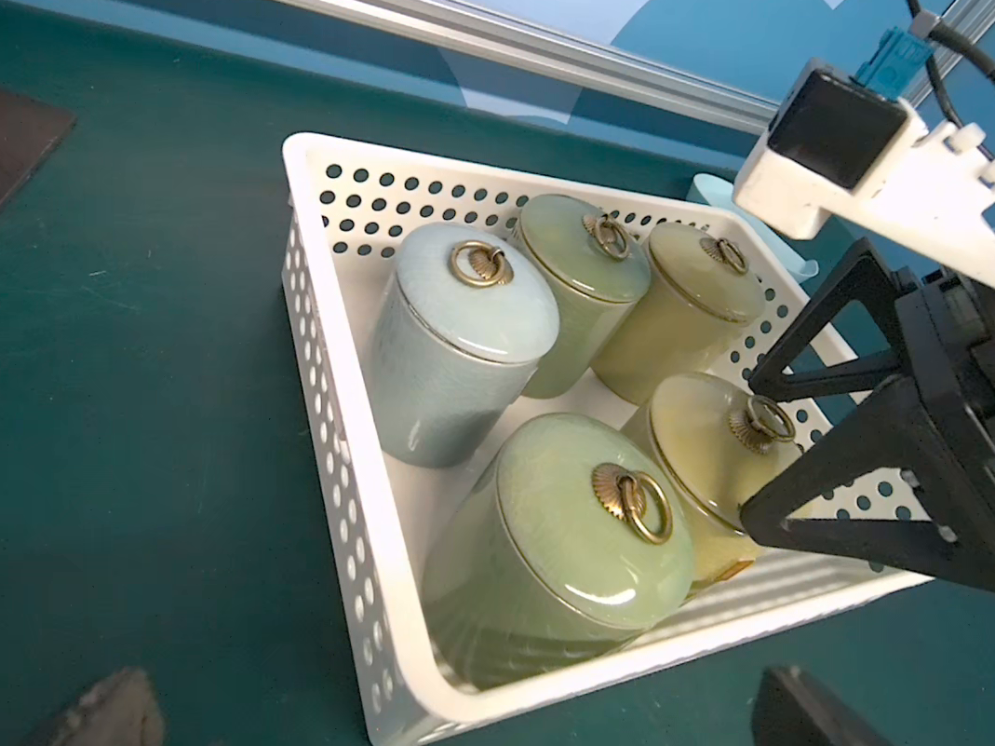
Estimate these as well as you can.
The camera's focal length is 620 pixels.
**Question:** Find: distance between gripper tips and the pale blue canister near (466, 318).
1. 16.3 centimetres 2. 29.9 centimetres
**Answer:** 1

**Question:** Compute the distance along the gripper's forward axis from the finger tips to the green canister near (578, 245).
1. 23.1 centimetres 2. 35.0 centimetres
**Answer:** 1

**Question:** distance left right from fingers to the shallow white perforated plastic basket near (368, 195)?
1. 4.8 centimetres to the right 2. 4.8 centimetres to the left
**Answer:** 2

**Question:** How far is the green canister near (578, 245) displaced sideways from the gripper fingers?
1. 5.9 centimetres to the right 2. 5.9 centimetres to the left
**Answer:** 1

**Question:** How much more forward travel do the fingers need to be level with the shallow white perforated plastic basket near (368, 195)?
1. 42.2 centimetres 2. 26.3 centimetres
**Answer:** 2

